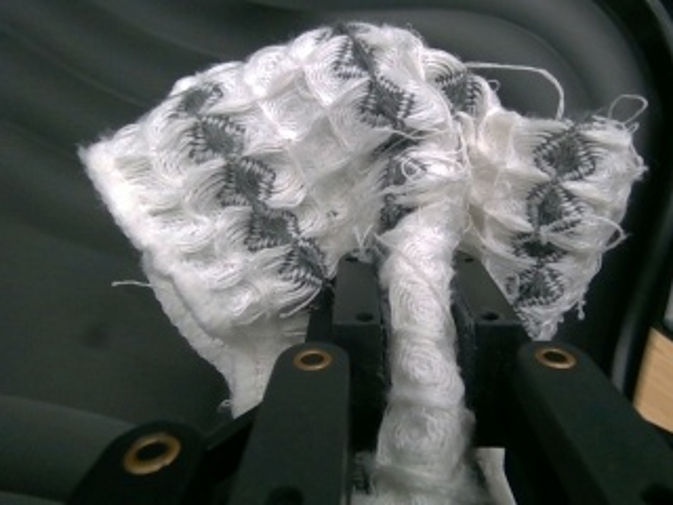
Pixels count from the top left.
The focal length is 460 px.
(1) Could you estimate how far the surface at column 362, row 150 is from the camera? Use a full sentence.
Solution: The distance from the camera to the surface at column 362, row 150 comes out to 3.9 in.
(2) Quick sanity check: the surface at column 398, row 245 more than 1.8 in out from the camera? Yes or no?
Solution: Yes
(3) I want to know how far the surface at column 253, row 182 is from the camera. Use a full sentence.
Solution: The surface at column 253, row 182 sits 4.1 in from the camera.
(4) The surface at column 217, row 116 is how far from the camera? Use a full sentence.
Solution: The camera is separated from the surface at column 217, row 116 by 4.2 in.
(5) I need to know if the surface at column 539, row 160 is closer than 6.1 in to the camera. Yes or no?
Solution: Yes
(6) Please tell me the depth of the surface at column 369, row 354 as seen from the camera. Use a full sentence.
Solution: From the viewpoint of this photo, the surface at column 369, row 354 is 3.1 in away.
